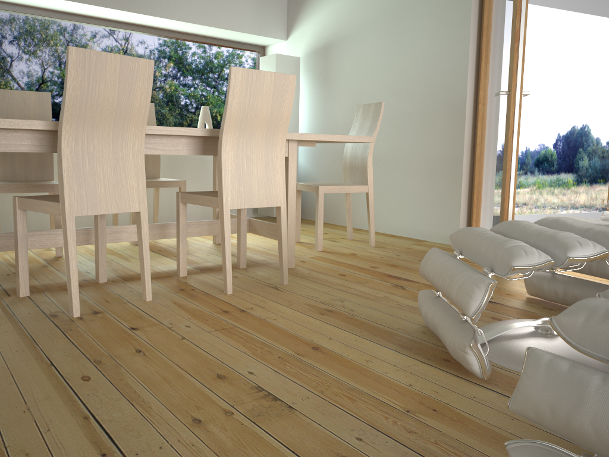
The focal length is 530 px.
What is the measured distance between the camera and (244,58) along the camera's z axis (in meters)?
5.57

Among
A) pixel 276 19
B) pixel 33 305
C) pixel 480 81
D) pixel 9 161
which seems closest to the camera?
pixel 33 305

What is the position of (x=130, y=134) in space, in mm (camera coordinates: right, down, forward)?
(-723, -326, 2191)

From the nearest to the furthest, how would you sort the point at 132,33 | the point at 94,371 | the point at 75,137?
the point at 94,371 → the point at 75,137 → the point at 132,33

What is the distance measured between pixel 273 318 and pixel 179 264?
2.78 ft

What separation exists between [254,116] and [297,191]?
1.45 meters

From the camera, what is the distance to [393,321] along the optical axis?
6.80 ft

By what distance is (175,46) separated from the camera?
5093 millimetres

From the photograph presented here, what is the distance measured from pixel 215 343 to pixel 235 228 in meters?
1.55

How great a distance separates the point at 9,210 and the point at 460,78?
3.48 meters

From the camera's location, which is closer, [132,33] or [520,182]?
[132,33]

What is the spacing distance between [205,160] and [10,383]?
11.9ft

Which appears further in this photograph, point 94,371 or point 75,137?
point 75,137

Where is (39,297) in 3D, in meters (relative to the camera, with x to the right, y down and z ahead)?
(-1.15, 0.37, 2.29)

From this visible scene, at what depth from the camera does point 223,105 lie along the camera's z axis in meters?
5.47

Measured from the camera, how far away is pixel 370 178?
145 inches

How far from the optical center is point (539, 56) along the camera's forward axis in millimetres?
20288

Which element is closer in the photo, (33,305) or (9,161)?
(33,305)

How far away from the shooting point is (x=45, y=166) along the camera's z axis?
11.3 ft

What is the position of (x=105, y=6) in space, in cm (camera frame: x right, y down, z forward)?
(-161, -166, 425)

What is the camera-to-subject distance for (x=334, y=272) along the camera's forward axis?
9.56 ft

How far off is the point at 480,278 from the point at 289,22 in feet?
14.4

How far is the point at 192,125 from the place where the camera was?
5285 mm
